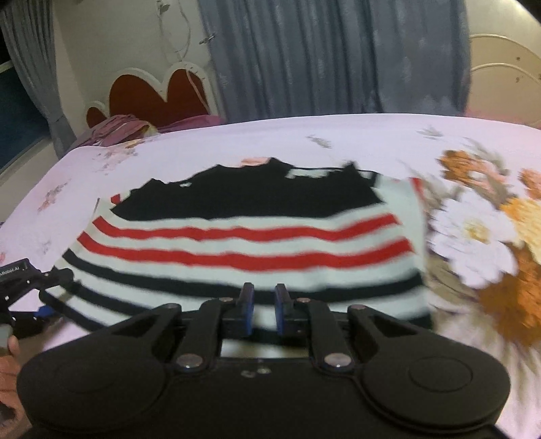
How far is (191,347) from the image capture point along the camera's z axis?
62 mm

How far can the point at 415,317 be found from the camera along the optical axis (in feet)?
0.53

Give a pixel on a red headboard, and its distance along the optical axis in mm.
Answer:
(152, 98), 1596 mm

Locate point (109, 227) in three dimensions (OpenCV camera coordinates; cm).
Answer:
(-24.4, -0.4, 33.7)

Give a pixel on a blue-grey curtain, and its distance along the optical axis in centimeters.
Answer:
(331,57), 118.8 centimeters

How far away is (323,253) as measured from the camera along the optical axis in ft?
0.75

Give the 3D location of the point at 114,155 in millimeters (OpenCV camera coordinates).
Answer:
(-434, -212, 600)

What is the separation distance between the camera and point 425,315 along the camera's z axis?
0.525 feet

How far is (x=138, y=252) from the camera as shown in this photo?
286 millimetres

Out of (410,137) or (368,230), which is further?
(410,137)

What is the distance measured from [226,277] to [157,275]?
83mm

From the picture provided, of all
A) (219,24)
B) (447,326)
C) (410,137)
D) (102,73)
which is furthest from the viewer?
(102,73)

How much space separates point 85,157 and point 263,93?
1.15m

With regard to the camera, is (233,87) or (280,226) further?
(233,87)

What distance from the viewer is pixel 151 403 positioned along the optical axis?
39 millimetres

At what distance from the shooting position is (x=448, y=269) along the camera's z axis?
0.19 m

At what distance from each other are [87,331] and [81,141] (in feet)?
5.45

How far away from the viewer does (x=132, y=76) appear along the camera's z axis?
4.905 ft

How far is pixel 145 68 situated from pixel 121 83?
28.8 cm
